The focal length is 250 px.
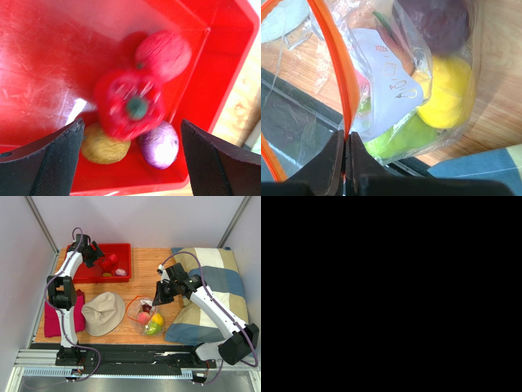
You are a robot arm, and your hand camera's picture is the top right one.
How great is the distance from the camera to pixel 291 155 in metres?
0.462

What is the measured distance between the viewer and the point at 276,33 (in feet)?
1.164

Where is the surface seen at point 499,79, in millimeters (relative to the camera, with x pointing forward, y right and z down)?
(287, 110, -19)

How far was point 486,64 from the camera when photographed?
0.285 meters

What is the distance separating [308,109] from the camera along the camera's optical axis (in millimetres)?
406

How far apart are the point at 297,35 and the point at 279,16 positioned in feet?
0.117

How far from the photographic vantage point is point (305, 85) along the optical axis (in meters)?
0.388

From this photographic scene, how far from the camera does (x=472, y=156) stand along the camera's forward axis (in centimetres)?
28.1

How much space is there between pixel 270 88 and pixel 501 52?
0.354 meters

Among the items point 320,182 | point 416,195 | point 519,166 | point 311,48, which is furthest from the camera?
point 311,48

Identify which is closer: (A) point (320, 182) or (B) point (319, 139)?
(A) point (320, 182)

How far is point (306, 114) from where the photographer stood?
1.348ft

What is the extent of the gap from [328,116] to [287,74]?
99mm

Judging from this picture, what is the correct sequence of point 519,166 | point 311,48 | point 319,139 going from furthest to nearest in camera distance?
1. point 319,139
2. point 311,48
3. point 519,166

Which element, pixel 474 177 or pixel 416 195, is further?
pixel 474 177

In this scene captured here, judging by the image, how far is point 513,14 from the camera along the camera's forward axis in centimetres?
26.1

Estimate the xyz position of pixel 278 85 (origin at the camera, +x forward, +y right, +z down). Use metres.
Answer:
(0.410, -0.197, -0.022)

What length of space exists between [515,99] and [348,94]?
227 millimetres

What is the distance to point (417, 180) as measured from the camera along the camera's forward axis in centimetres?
3.5

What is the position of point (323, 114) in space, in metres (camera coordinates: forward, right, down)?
(0.399, -0.112, 0.027)

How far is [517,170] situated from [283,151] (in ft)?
1.284
